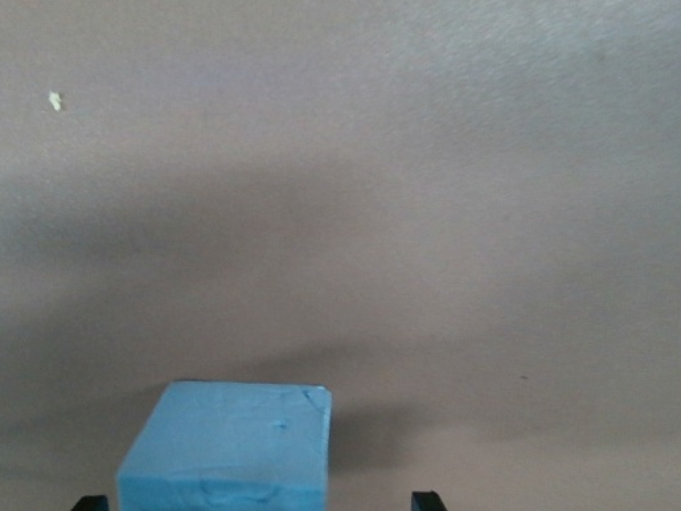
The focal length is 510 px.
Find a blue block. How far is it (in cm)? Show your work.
Position in the image: (222, 474)
Endpoints: (121, 501), (324, 510)
Size in pixels = √((324 − 121)² + (510 − 501)²) = 203 px
Real size ≈ 5.7 cm
Depth = focal length × real size / size in pixels = 510 × 5.7 / 203 = 14.3 cm
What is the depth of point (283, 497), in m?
0.14
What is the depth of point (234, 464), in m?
0.15
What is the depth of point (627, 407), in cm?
20.1
